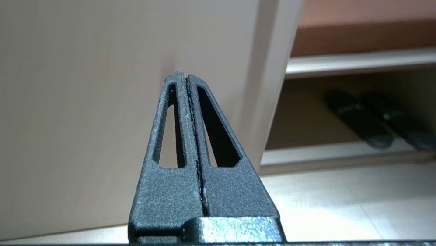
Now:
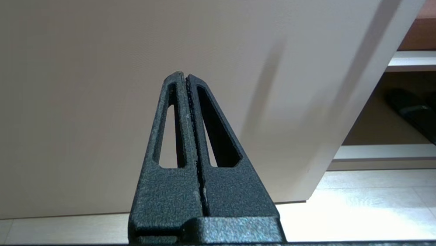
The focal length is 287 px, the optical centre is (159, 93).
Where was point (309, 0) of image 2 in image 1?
[186, 16]
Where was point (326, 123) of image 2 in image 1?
[240, 131]
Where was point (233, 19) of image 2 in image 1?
[116, 38]
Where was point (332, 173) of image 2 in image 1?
[272, 177]
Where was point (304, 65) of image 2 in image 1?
[200, 77]
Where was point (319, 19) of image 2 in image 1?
[201, 33]
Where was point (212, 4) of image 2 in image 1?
[90, 25]
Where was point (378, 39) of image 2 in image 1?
[266, 49]
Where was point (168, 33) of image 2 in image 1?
[54, 55]
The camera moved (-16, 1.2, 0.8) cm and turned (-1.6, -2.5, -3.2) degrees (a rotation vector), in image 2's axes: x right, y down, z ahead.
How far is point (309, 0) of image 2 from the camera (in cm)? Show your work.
Same point in image 1: (186, 16)
Lens distortion: small
With the camera's turn undone = (186, 16) rotated by (1.6, 2.5, 3.2) degrees = (204, 9)
Disparity in x = 204 - 309 = -105 px
Pixels from centre = 204 - 159 = 45 px
Depth = (focal length * move right - pixels from centre * move ahead) / disparity = (287 * (-16) - 45 * 0.8) / (-105) = (-4592 - 36) / (-105) = -4628 / (-105) = 44.1 cm
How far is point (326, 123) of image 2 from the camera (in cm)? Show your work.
Same point in image 1: (240, 131)
Lens distortion: small
With the camera's turn undone = (240, 131) rotated by (1.6, 2.5, 3.2) degrees = (251, 128)
Disparity in x = 251 - 326 = -75 px
Pixels from centre = 251 - 159 = 92 px
Depth = (focal length * move right - pixels from centre * move ahead) / disparity = (287 * (-16) - 92 * 0.8) / (-75) = (-4592 - 73.6) / (-75) = -4665.6 / (-75) = 62.2 cm
